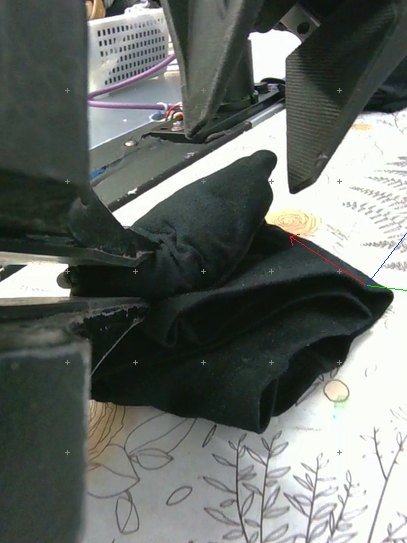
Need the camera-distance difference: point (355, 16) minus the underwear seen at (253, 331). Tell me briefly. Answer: 20 millimeters.
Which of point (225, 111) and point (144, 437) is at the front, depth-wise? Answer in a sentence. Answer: It looks like point (144, 437) is nearer.
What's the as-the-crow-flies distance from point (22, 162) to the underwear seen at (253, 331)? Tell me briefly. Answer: Just about 105 millimeters.
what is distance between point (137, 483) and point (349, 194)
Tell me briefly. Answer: Looks like 195 millimeters.
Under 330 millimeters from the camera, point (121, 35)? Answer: nope
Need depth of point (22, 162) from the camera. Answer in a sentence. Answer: Point (22, 162) sits about 33 millimeters away.
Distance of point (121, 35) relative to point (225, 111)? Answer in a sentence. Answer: It's about 362 millimeters.
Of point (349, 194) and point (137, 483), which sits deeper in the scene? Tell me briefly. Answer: Probably point (349, 194).
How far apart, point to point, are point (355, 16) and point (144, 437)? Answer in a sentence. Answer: It's about 175 millimeters.
